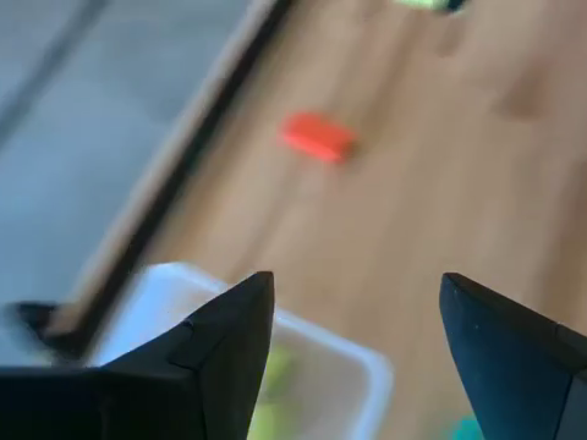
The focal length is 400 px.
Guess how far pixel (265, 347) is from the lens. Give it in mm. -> 97 millimetres
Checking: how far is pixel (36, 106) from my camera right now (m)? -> 1.603 metres
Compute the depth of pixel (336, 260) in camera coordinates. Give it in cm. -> 34.5 centimetres
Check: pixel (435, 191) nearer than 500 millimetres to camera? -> yes
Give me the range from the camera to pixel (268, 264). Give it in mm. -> 354 millimetres
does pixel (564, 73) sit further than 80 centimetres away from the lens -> no
